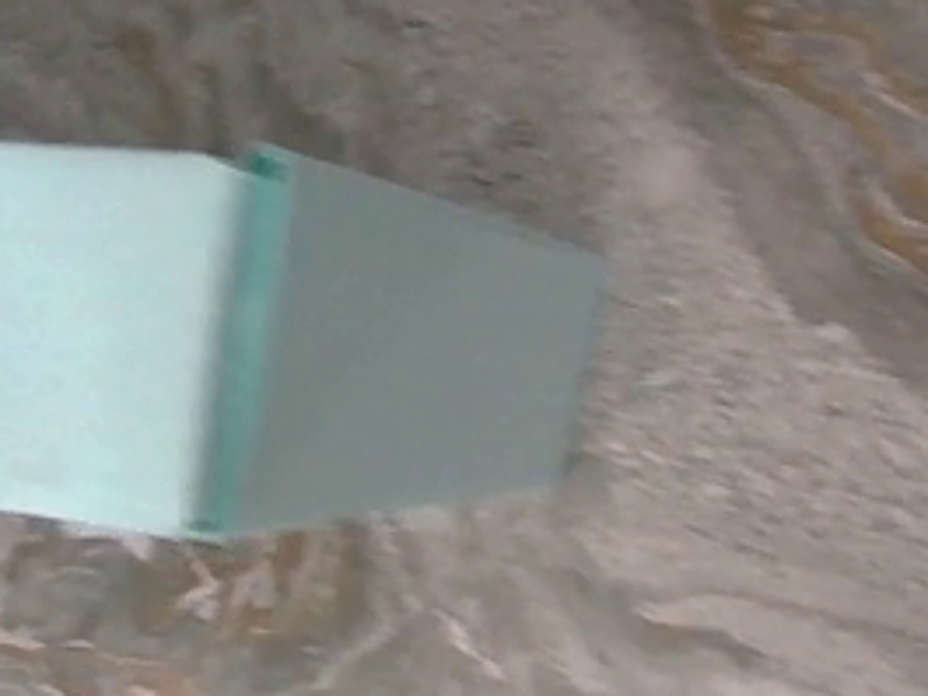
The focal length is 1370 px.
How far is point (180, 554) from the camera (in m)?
0.259
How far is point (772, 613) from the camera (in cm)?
22.4
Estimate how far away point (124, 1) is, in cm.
27.3
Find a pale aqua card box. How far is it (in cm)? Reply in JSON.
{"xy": [124, 341], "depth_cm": 14.2}
